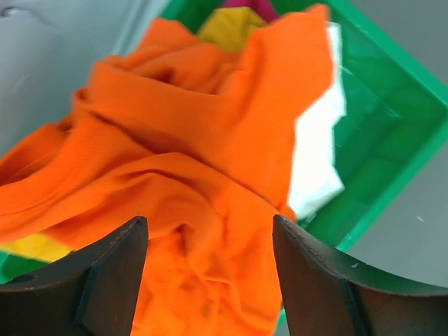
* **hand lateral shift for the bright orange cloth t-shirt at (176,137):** left: 1.9 centimetres
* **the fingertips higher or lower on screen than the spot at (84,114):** lower
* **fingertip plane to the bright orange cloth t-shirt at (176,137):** 5.1 centimetres
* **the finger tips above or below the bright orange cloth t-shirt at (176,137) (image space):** below
